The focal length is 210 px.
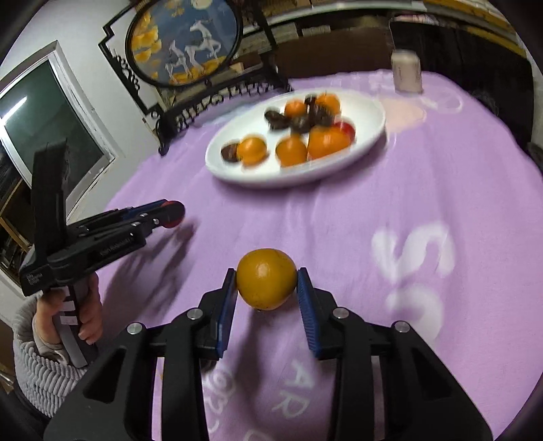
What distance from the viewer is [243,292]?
108 mm

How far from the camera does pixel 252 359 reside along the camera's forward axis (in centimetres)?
12.2

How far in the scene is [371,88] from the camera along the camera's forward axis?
35.3cm

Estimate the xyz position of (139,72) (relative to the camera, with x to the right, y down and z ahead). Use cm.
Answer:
(-34.0, -39.2, 36.3)

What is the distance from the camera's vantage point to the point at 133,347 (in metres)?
0.049

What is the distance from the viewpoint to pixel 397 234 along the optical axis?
0.142 meters

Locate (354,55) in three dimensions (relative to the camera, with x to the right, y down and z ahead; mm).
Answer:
(433, -841, 737)

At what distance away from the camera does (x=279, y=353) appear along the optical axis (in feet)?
0.393

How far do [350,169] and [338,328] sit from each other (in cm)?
18.1

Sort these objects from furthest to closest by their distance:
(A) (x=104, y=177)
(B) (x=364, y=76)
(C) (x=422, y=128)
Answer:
(A) (x=104, y=177) → (B) (x=364, y=76) → (C) (x=422, y=128)

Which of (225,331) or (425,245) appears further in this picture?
(425,245)

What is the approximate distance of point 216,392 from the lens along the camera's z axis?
0.111 metres

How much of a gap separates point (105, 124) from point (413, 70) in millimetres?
1542

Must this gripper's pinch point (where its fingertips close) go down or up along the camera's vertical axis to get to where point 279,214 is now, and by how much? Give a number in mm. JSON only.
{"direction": "up", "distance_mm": 44}

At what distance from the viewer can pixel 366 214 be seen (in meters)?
0.166

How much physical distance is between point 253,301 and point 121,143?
1483 mm

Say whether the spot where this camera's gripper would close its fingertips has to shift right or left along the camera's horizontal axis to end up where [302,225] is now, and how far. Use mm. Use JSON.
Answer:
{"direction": "right", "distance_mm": 29}

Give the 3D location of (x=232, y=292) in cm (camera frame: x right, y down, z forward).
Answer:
(-1.8, 3.5, 9.8)

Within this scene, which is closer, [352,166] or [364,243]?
[364,243]

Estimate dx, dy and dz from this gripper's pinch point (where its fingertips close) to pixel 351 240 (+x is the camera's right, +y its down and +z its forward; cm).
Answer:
(6.4, -2.2, 2.8)

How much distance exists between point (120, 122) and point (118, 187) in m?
0.450

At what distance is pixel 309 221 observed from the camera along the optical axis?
0.606 ft

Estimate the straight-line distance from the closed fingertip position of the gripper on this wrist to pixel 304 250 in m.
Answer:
0.049

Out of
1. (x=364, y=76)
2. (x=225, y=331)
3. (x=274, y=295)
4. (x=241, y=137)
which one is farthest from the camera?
(x=364, y=76)

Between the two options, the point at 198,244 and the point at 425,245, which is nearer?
the point at 425,245

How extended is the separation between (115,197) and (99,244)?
46.3cm

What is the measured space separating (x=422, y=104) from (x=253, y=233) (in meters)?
0.359
